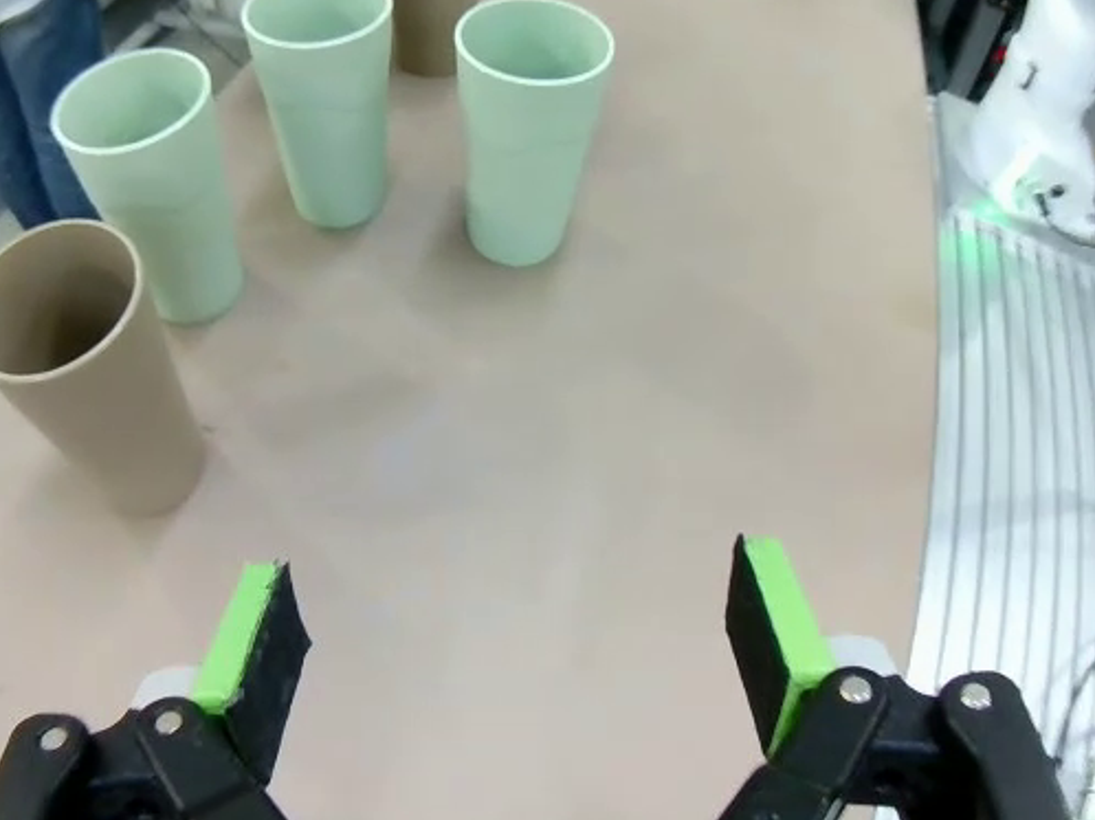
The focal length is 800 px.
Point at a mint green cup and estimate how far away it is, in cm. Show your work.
Position in the image: (322, 130)
Opposite edges: (264, 97), (385, 97)
Apparent size = 385 - 264 = 121 px
Real size ≈ 7.4 cm
Distance from the camera = focal length · real size / apparent size = 800 · 7.4 / 121 = 48.9 cm
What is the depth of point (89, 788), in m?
0.082
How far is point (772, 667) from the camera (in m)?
0.102
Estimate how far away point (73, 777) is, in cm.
7.9
